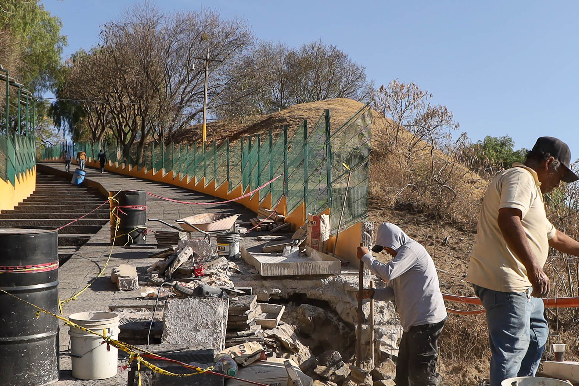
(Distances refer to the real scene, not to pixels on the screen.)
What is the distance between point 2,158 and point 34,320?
684 inches

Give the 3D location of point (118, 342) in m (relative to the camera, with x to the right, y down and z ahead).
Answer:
(-1.13, 0.99, 4.54)

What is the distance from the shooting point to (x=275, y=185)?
15.9 metres

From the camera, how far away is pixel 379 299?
22.3ft

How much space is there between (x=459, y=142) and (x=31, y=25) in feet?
63.1

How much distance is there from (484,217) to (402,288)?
182 centimetres

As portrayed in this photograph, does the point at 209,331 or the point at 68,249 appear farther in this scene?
the point at 68,249

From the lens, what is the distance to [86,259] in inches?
438

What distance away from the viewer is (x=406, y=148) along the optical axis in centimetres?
2202

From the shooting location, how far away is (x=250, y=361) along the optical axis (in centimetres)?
483

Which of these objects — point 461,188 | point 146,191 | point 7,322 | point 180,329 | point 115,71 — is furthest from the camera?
point 115,71

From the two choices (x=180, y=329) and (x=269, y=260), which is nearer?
(x=180, y=329)

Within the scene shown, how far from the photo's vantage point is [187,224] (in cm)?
1186

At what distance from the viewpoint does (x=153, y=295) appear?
26.7ft

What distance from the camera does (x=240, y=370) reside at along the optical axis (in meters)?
4.50

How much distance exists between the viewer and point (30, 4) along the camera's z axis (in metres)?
28.1

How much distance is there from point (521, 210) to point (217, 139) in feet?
148

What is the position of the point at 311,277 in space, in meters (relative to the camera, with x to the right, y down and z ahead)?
(0.31, 1.16, 9.33)

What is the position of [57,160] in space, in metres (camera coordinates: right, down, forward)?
(-21.54, -2.96, 64.51)

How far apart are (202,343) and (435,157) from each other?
658 inches

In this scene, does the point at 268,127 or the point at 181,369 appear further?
the point at 268,127

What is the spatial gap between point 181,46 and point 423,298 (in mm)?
40476

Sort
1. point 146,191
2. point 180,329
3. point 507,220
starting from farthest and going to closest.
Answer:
1. point 146,191
2. point 180,329
3. point 507,220
